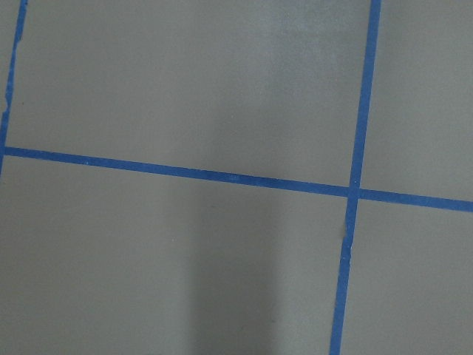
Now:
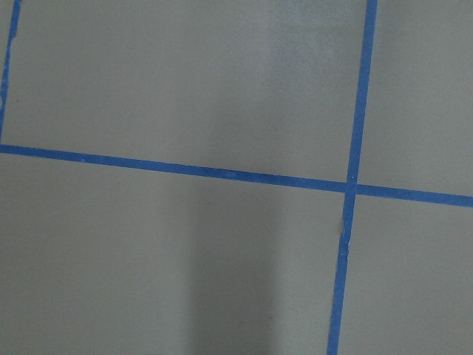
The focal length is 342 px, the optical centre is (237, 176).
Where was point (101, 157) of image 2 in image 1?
[105, 160]
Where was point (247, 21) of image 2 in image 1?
[252, 26]
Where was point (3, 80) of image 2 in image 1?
[8, 83]
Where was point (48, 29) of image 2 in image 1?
[53, 33]
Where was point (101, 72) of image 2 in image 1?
[106, 76]
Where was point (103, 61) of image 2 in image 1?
[108, 65]
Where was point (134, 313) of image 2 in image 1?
[137, 316]
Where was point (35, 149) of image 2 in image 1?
[40, 152]
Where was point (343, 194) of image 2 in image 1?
[346, 198]
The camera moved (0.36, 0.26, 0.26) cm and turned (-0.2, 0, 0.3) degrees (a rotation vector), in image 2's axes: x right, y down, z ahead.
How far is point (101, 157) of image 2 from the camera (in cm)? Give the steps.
Match in image 1: (105, 160)
Lens distortion: small
With the camera's turn undone = (105, 160) rotated by (0.2, 0, -0.3) degrees = (105, 159)
Parallax in x = 105 - 101 = 4 px, too small to triangulate
Estimated depth ~ 37.8 cm
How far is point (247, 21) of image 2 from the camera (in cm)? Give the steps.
Match in image 1: (252, 26)
Lens distortion: small
With the camera's turn undone = (252, 26) rotated by (0.2, 0, -0.3) degrees = (251, 24)
Parallax in x = 251 - 247 = 4 px, too small to triangulate
Estimated depth ~ 36.1 cm
